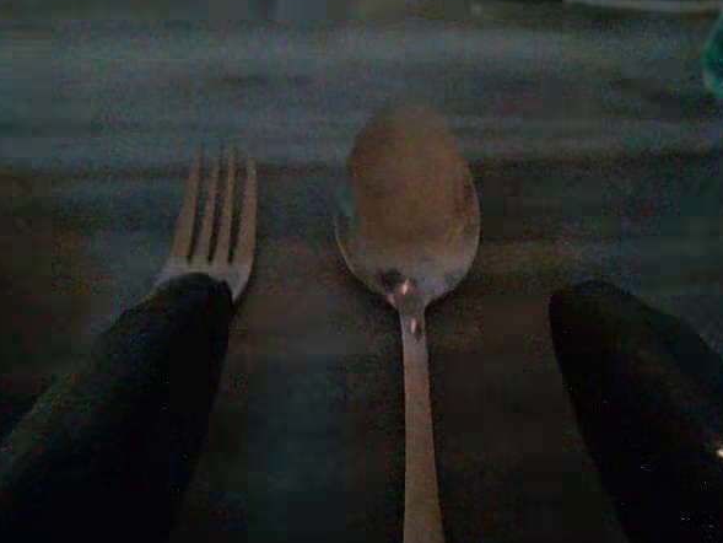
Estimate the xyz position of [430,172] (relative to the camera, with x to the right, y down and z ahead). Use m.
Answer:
(0.017, -0.024, 0.120)

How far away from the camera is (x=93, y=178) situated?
14.0 cm

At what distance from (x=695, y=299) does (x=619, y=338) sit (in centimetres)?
6.3

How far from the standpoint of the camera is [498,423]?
9.8 cm

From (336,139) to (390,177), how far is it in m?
0.043

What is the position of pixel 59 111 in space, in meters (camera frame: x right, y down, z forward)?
(-0.098, -0.052, 0.159)

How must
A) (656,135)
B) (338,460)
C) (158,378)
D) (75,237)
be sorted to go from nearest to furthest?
(158,378), (338,460), (75,237), (656,135)

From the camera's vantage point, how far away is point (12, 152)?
0.479ft

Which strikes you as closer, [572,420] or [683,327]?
[683,327]

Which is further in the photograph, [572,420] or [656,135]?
[656,135]

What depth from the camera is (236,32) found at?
0.667ft

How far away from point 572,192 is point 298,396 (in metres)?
0.098

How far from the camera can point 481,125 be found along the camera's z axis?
160 millimetres

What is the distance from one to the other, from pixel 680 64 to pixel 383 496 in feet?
0.666

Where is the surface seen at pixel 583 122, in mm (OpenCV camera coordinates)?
(74, -50, 163)

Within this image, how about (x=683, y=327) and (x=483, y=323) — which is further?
(x=483, y=323)

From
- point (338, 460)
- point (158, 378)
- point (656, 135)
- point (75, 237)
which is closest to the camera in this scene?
point (158, 378)

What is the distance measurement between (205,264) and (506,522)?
88mm

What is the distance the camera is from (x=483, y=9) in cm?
22.8

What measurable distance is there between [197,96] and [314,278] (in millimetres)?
89

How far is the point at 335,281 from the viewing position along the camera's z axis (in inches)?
4.66

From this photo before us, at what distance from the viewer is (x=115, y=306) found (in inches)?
4.63

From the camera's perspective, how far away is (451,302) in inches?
4.37
